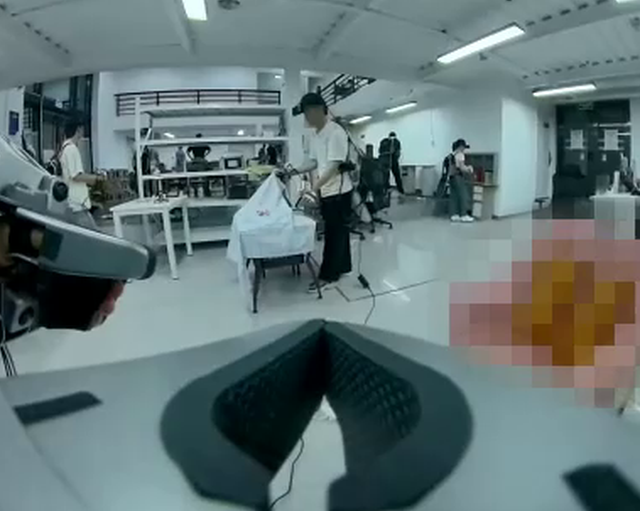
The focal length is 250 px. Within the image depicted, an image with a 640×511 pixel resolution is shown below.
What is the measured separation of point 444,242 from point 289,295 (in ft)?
7.858

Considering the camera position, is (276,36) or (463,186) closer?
(276,36)

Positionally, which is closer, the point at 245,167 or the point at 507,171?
the point at 245,167

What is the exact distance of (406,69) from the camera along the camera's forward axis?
376.5 cm

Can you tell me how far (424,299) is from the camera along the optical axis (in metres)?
2.026

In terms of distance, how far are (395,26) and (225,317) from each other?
381.3cm

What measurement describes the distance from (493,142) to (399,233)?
2.852 metres

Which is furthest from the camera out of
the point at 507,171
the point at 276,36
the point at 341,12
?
the point at 507,171

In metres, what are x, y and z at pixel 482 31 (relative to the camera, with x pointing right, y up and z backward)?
(2.207, 2.901, -2.185)

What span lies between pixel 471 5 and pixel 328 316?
11.726 ft

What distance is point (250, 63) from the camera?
3.049 metres

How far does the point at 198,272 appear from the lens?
8.476 feet

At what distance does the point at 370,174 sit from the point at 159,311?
3250mm

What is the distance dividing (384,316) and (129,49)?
4.635m

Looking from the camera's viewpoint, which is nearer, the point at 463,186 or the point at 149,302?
the point at 149,302

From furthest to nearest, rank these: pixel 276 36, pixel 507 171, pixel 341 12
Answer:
1. pixel 507 171
2. pixel 276 36
3. pixel 341 12

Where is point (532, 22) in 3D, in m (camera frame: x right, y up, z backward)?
(2.692, 2.741, -1.711)

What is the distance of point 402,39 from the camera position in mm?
2707

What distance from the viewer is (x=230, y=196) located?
3.130 meters

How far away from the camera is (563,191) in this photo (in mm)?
2557

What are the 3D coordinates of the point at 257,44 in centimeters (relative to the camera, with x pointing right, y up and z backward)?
(-96.2, 300.8, -284.8)

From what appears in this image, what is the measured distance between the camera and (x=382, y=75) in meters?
3.700

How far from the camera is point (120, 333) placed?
1546 millimetres
